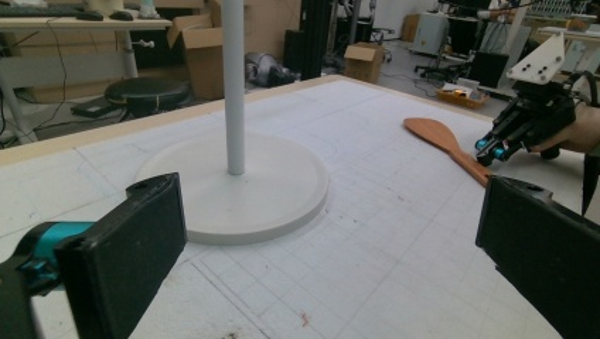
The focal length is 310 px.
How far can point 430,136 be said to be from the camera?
20.01 inches

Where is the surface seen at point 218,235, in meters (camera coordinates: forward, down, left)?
(0.262, 0.056, 0.070)

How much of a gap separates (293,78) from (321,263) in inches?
99.19

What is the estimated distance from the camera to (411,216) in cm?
32.2

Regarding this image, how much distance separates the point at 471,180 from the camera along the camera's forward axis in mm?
405

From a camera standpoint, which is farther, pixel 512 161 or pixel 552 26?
pixel 552 26

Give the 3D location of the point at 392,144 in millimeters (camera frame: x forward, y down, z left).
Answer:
(479, -39, -144)

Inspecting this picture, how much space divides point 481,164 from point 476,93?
3.011 meters

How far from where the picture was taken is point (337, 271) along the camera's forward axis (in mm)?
251

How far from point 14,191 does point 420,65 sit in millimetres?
4208

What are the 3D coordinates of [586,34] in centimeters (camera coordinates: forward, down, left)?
(291.6, -128.8, -272.6)

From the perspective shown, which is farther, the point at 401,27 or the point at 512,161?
the point at 401,27

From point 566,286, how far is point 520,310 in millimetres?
220

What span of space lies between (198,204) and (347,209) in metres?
0.150

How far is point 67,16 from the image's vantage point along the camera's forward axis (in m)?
1.316

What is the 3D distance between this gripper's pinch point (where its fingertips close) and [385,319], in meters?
0.153

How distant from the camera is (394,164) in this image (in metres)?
0.421

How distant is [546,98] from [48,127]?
2218 mm

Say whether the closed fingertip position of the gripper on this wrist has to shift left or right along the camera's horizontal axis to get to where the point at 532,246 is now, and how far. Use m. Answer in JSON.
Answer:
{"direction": "right", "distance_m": 0.047}

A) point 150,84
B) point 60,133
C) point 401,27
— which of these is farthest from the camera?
point 401,27

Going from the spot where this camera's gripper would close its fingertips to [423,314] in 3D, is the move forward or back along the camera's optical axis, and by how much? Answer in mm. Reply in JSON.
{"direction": "forward", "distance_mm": 110}

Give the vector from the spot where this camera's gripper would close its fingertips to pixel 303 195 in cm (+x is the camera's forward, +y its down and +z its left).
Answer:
(20.7, 2.0, 0.6)

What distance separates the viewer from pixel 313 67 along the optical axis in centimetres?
228.5

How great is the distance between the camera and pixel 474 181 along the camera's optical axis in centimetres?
40.1

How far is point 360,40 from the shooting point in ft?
11.877

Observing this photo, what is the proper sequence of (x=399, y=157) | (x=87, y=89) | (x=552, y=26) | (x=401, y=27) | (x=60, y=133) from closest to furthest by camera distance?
(x=399, y=157), (x=60, y=133), (x=87, y=89), (x=552, y=26), (x=401, y=27)

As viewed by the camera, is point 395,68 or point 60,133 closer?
point 60,133
